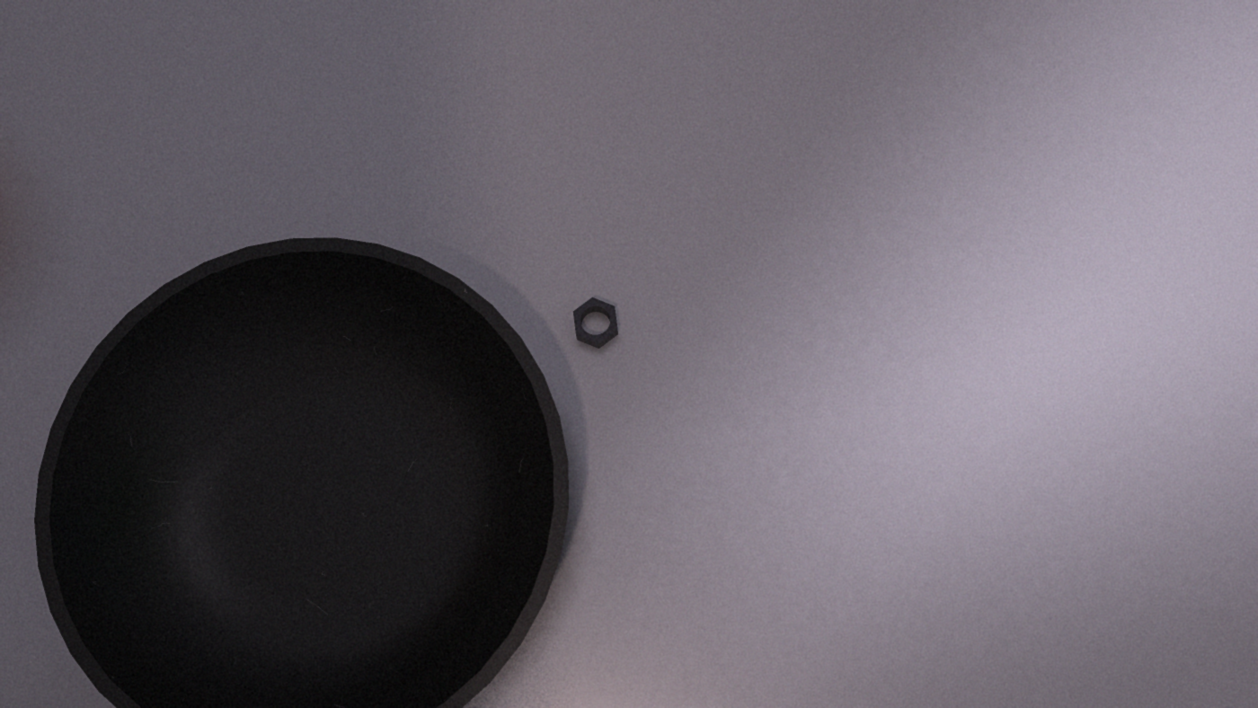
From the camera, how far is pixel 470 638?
0.777ft

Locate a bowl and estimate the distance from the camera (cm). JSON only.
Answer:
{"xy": [303, 488], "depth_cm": 25.7}

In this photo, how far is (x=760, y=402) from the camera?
0.265 meters

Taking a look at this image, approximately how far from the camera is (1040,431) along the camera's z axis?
0.264 m

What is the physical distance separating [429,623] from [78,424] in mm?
83

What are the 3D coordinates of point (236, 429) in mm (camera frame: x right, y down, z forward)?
(-88, 17, 260)

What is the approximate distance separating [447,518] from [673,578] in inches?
2.03

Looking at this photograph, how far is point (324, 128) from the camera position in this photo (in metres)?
0.281

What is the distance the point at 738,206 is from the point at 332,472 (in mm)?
112

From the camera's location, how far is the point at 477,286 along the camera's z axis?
0.891 feet

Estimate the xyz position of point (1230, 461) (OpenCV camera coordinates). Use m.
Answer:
(0.136, 0.024, 0.262)

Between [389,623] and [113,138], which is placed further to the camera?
[113,138]

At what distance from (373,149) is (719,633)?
0.457ft

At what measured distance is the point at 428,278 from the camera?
9.53 inches

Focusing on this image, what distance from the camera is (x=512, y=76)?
11.17 inches

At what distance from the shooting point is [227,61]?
0.285m

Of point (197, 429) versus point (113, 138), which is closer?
point (197, 429)
